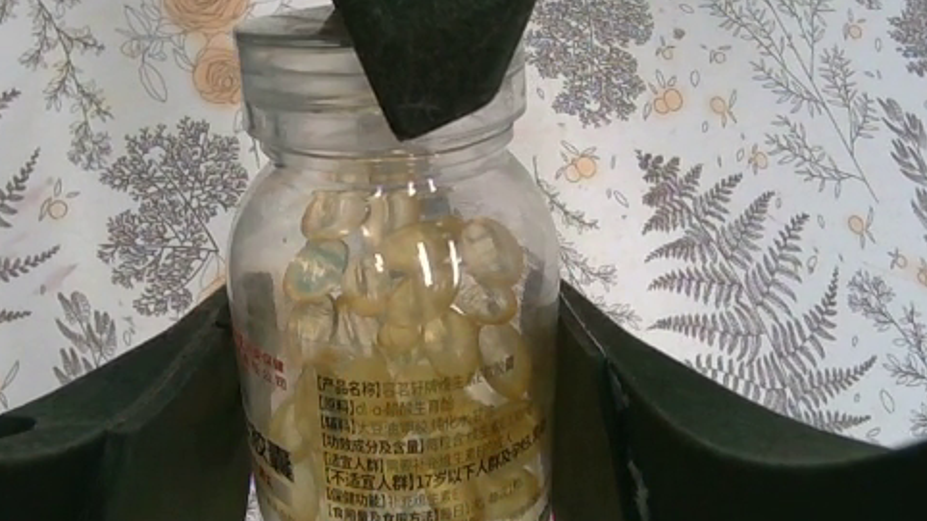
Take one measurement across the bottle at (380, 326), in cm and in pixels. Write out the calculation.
Physical span ≈ 4.6 cm
Opposite edges: (235, 326), (554, 326)
Span in the image = 554 - 235 = 319 px
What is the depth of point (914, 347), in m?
0.353
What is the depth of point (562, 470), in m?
0.119
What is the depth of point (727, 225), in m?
0.355
